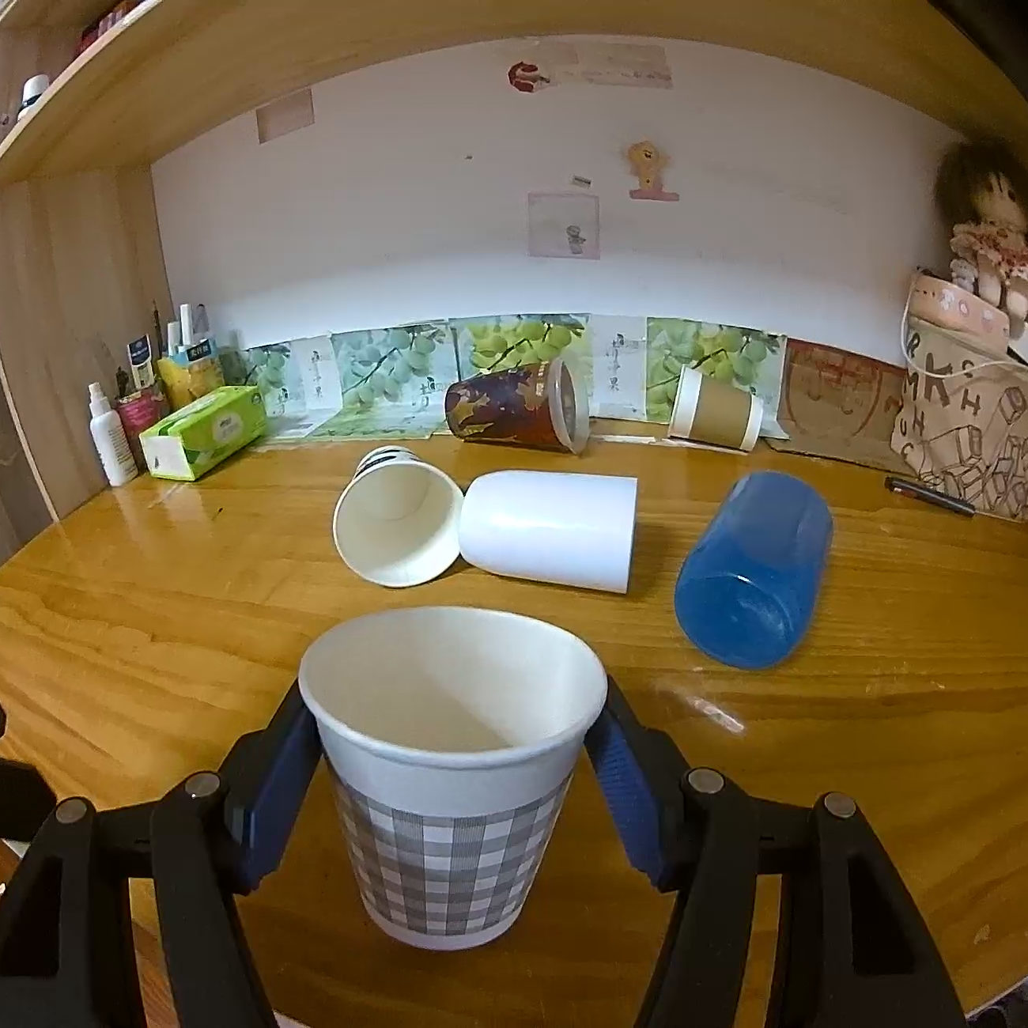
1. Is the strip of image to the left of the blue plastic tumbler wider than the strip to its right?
yes
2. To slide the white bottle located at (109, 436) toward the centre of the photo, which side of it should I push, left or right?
left
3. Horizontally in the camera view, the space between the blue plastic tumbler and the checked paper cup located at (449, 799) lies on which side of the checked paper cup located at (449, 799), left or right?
right
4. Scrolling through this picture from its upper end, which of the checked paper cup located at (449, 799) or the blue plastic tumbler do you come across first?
the blue plastic tumbler
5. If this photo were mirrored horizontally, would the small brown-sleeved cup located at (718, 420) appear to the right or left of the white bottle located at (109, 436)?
left
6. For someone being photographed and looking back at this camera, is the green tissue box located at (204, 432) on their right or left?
right
